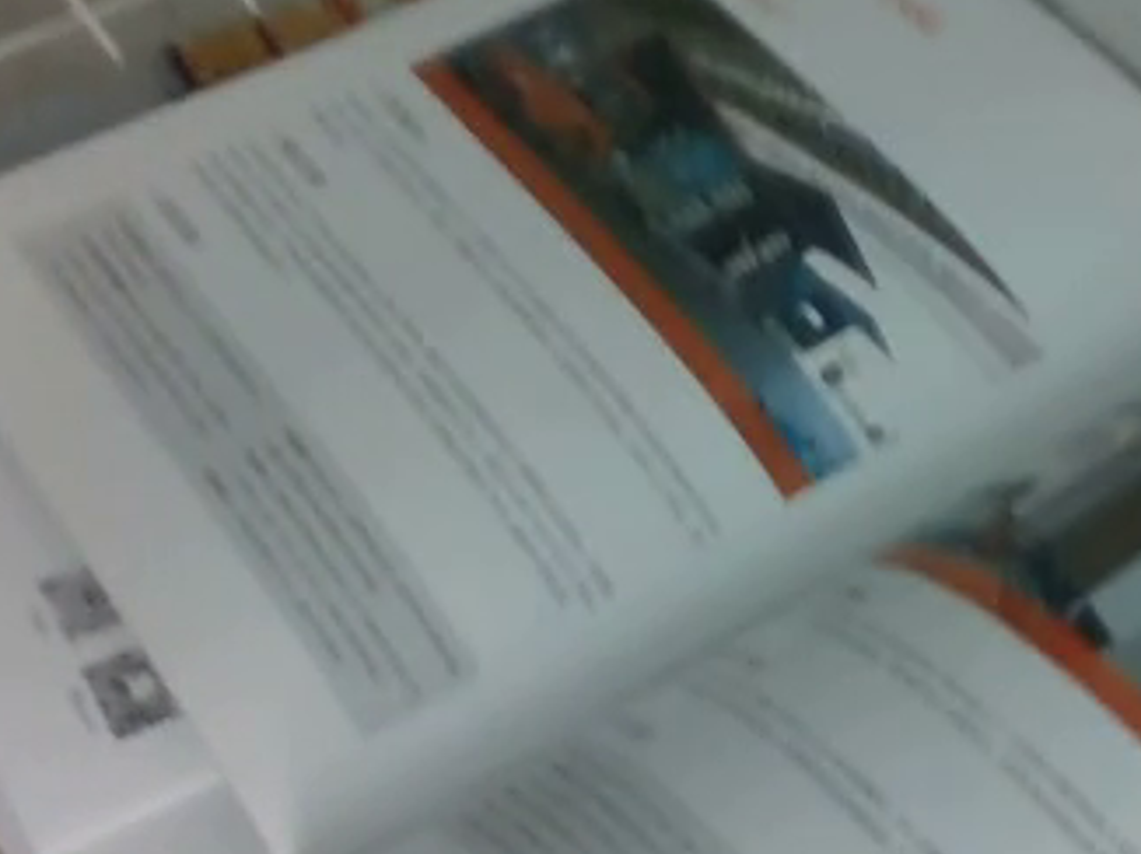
Estimate the page seen at x=421, y=362's real width, not how big it looks in the image. Answer in cm. A rough figure will do. Write numbers in words.
=> twenty-eight centimetres
